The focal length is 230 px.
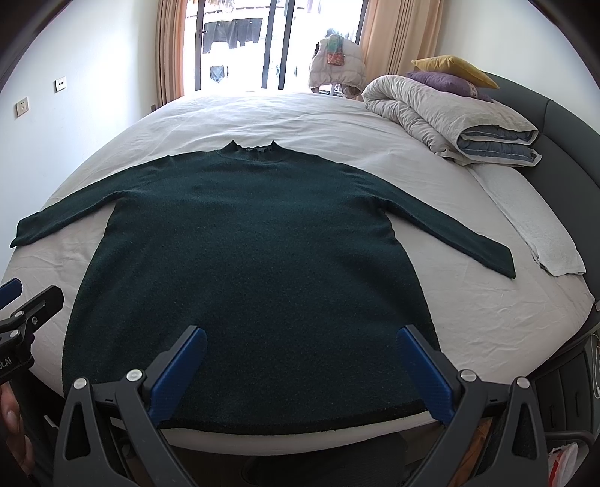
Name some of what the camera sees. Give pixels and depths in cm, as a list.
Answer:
- bed (488, 322): 25.6 cm

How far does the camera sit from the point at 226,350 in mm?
185

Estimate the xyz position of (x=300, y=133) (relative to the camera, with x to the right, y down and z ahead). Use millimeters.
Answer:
(3, -398, 659)

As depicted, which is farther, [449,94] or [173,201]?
[449,94]

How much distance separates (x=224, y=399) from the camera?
0.16m

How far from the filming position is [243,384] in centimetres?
17.0

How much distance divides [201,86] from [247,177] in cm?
262.4

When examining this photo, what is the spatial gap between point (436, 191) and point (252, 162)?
18.54 inches

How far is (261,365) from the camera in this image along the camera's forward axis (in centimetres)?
18.5

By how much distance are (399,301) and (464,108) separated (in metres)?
0.93

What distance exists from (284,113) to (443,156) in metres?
0.70

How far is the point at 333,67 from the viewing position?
1.53 metres

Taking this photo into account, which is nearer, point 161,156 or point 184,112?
point 161,156

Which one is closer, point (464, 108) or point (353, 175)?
point (353, 175)

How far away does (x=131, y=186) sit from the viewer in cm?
33.0

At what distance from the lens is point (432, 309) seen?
0.870 feet

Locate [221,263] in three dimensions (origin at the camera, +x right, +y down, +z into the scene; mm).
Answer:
(-89, 6, 250)

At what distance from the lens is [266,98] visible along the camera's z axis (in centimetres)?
108.9
